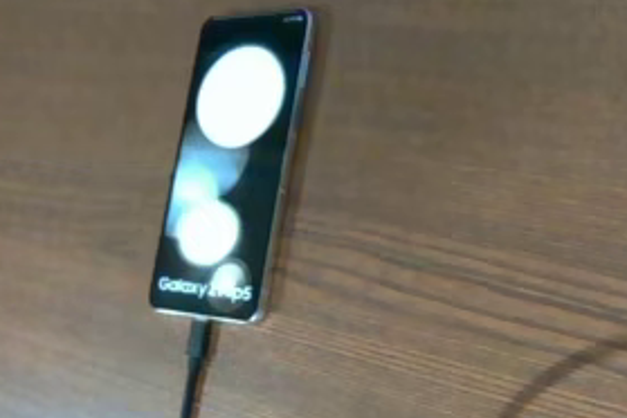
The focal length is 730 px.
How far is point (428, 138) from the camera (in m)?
0.347
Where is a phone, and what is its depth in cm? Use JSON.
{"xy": [252, 55], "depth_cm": 39.0}
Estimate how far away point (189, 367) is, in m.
0.375
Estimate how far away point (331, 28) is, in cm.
38.4
